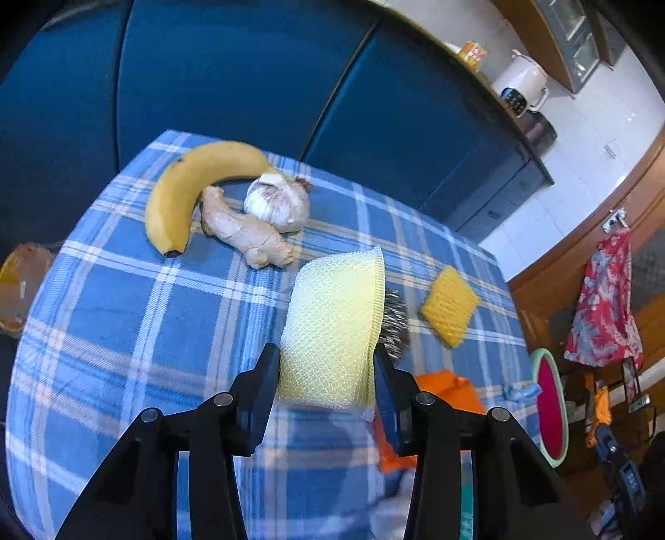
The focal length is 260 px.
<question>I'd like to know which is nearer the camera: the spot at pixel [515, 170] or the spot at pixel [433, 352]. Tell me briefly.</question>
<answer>The spot at pixel [433, 352] sits closer.</answer>
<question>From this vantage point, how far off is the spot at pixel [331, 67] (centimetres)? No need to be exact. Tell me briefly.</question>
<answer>32 centimeters.</answer>
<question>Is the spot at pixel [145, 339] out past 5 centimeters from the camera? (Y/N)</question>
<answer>Y</answer>
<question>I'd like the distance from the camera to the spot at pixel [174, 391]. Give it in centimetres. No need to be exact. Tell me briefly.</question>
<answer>Depth: 12 centimeters.</answer>
